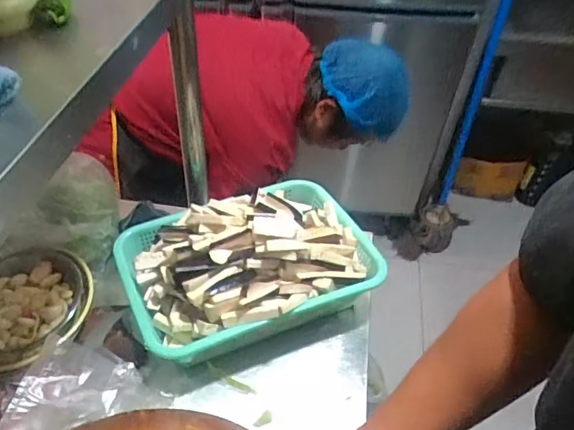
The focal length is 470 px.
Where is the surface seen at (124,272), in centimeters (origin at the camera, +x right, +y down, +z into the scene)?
(-22.7, 8.0, 63.7)

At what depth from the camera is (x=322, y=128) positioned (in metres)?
1.01

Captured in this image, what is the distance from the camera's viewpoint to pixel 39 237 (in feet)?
2.14

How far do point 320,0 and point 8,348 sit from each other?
115.9 cm

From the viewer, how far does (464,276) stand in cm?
178.5

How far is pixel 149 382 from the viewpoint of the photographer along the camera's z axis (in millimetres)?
587

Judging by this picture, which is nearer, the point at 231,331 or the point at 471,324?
the point at 471,324

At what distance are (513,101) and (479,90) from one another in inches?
6.48

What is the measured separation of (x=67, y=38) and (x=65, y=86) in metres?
0.06

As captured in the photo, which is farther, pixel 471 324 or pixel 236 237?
pixel 236 237

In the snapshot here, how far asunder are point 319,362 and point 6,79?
1.646 feet

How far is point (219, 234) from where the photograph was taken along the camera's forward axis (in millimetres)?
604

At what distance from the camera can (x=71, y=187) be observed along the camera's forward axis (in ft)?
2.26

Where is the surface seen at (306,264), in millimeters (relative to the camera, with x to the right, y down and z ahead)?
(25, 67, 625)

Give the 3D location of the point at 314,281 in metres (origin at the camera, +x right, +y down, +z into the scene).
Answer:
(0.035, 0.089, 0.624)

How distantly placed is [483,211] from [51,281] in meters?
1.84

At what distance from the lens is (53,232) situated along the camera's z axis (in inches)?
26.00

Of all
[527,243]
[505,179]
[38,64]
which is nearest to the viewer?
[527,243]

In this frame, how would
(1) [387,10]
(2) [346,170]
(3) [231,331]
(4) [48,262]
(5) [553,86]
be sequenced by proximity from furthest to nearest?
(2) [346,170] → (5) [553,86] → (1) [387,10] → (4) [48,262] → (3) [231,331]

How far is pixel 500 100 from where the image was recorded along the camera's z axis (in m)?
1.54

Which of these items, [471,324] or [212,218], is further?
[212,218]

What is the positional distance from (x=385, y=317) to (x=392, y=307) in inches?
1.81

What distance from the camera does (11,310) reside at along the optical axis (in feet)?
1.94
